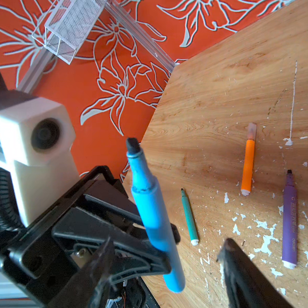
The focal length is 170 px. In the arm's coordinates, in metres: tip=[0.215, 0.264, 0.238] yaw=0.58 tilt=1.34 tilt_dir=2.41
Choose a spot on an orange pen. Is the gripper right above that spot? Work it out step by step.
Orange pen: at (247, 165)
Where the gripper would land: (305, 286)
Error right in the picture ~ -0.005 m
Error up in the picture ~ 0.165 m
Picture right, in the arm's axes = (cos(yaw), sin(yaw)) = (cos(0.58), sin(0.58)) = (0.836, 0.548)
Picture up, in the arm's axes = (-sin(yaw), cos(yaw)) = (-0.548, 0.836)
Move = error right * picture right + error up * picture up = -0.005 * (0.836, 0.548) + 0.165 * (-0.548, 0.836) = (-0.095, 0.135) m
Goal = tip + move = (0.215, 0.264) + (-0.095, 0.135) = (0.120, 0.399) m
Distance to move = sqrt((-0.095)**2 + 0.135**2) = 0.165 m
Lined up (within 0.02 m)? 0.165 >= 0.02, so no
